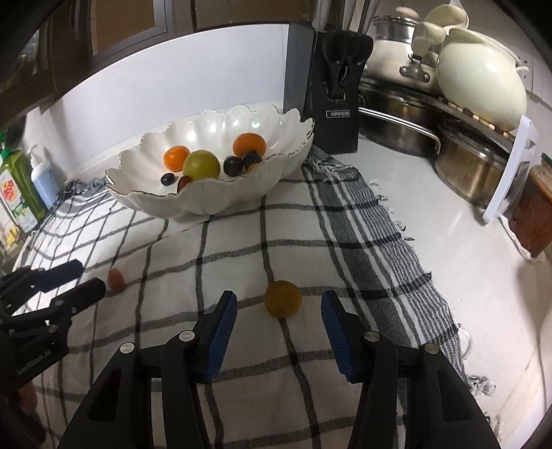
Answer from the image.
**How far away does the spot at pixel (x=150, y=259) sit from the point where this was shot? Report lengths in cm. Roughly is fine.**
19 centimetres

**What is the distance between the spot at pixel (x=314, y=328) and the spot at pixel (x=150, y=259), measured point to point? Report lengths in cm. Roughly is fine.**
17 centimetres

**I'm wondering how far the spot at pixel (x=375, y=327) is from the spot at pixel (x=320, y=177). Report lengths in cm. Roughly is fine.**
20 centimetres

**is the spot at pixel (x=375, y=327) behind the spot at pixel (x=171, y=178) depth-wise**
nope

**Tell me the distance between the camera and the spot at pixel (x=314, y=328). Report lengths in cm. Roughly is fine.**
14 centimetres

